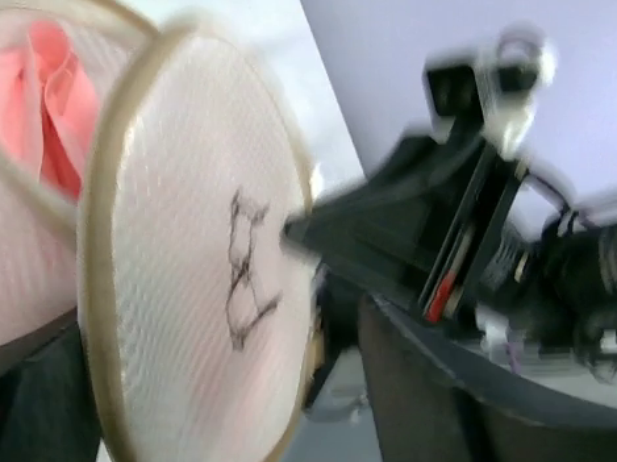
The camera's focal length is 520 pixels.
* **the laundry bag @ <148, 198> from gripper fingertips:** 1.7 inches
